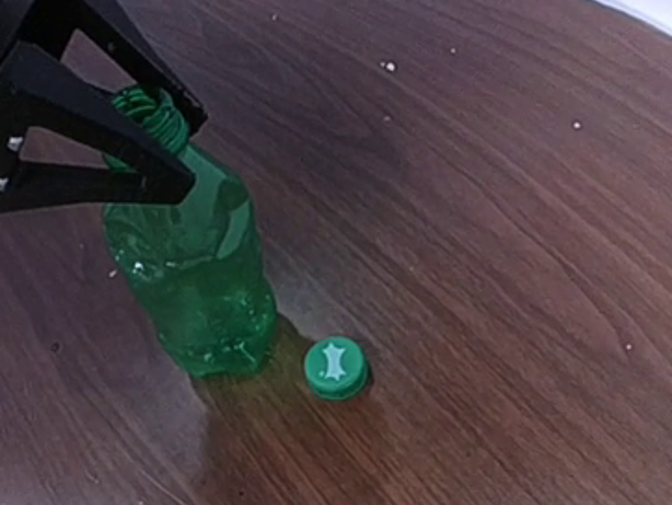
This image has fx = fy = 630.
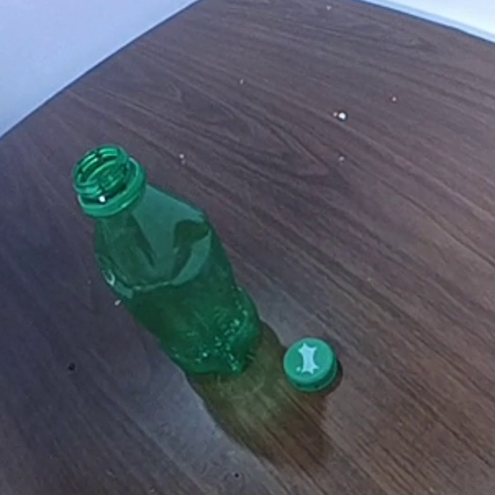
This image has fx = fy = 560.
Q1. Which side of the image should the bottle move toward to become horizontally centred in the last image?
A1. Right.

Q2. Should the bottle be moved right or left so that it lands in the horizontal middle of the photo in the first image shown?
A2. Right.

